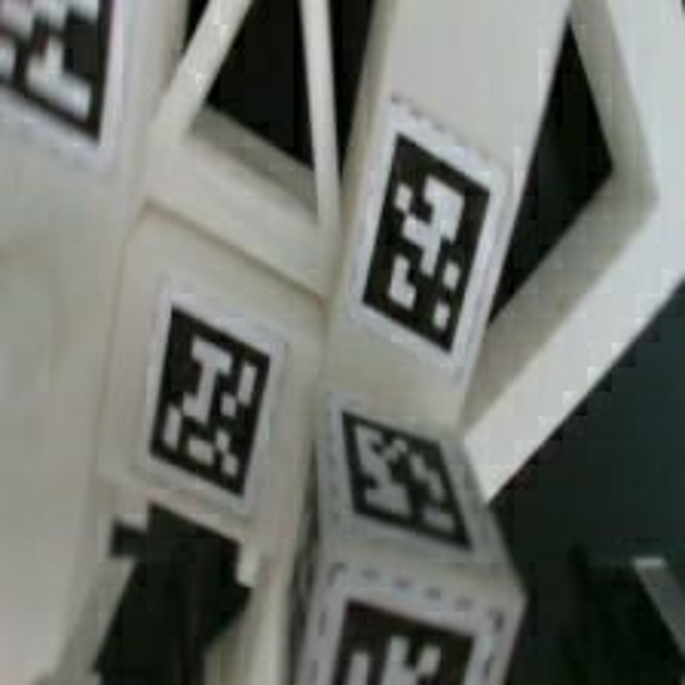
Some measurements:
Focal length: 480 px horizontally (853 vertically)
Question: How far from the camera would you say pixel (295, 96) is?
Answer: 17.9cm from the camera.

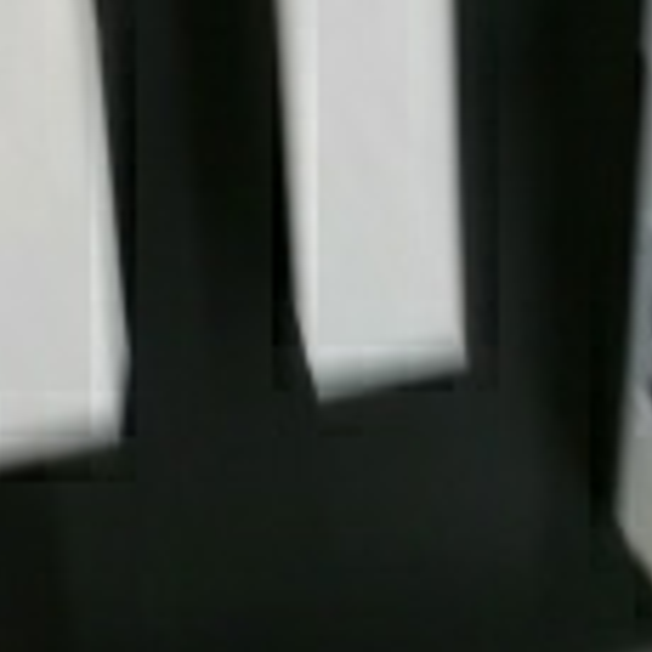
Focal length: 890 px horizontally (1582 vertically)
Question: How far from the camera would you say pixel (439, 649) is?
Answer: 22.4cm from the camera.

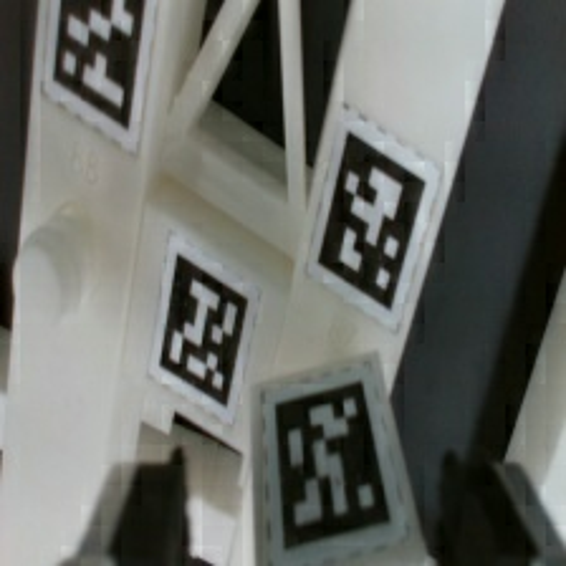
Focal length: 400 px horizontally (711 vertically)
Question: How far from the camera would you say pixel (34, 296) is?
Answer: 9.4cm from the camera.

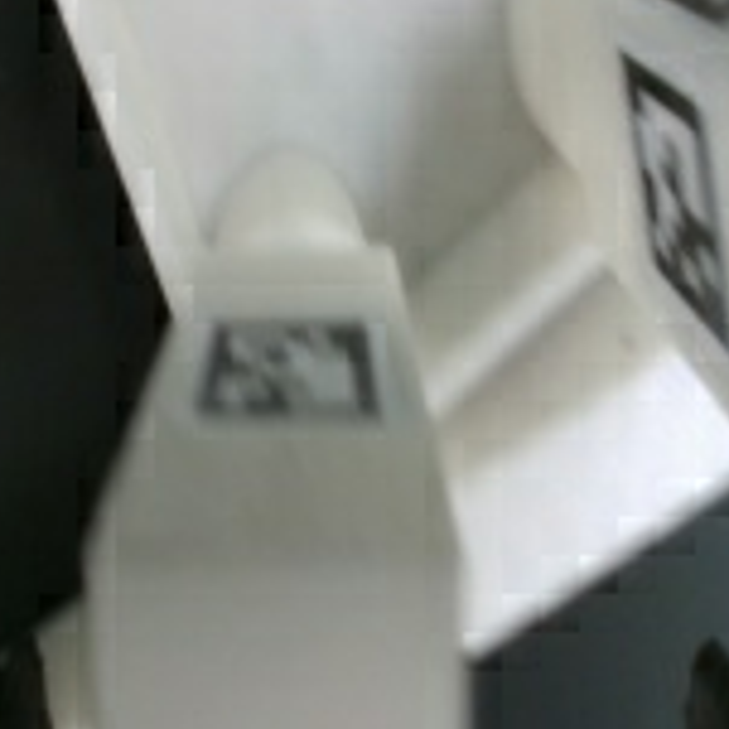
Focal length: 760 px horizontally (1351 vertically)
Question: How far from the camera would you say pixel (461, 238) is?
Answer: 16.2cm from the camera.

